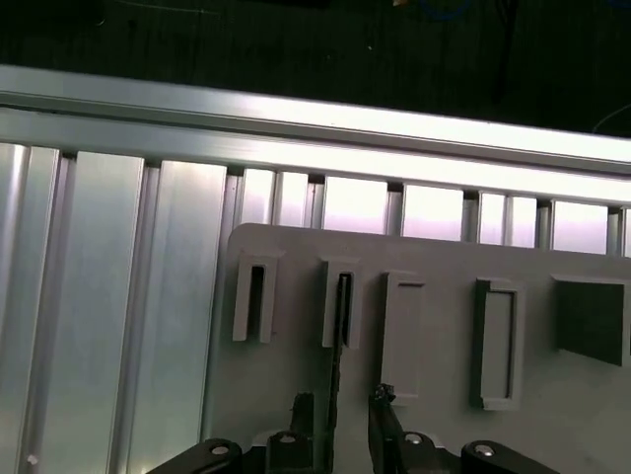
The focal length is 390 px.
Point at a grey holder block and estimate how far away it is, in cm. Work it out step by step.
Location: (593, 306)
Edges: (592, 278), (592, 357)
Size in pixels = 357 - 278 = 79 px
Physical size ≈ 3.4 cm
Depth = focal length * physical size / size in pixels = 390 * 3.4 / 79 = 16.8 cm
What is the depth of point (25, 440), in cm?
17.8
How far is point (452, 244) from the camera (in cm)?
18.9
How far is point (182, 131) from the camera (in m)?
0.19
